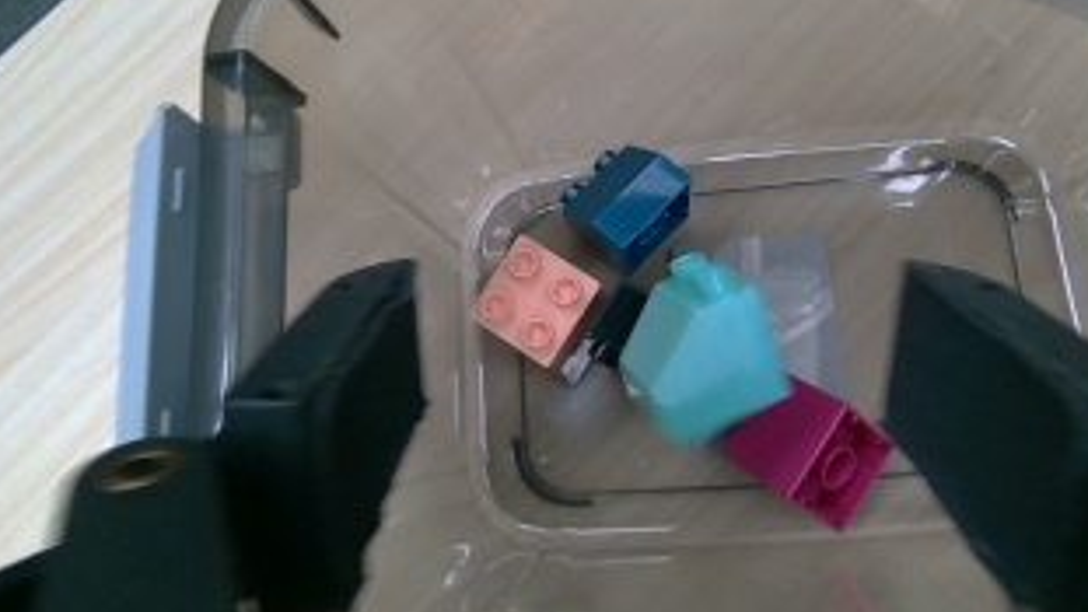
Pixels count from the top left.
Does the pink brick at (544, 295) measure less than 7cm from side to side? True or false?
True.

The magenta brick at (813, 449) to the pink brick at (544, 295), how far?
Roughly 9cm.

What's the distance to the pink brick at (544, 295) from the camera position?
Roughly 24cm.

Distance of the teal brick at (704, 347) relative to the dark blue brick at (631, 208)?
Roughly 5cm.

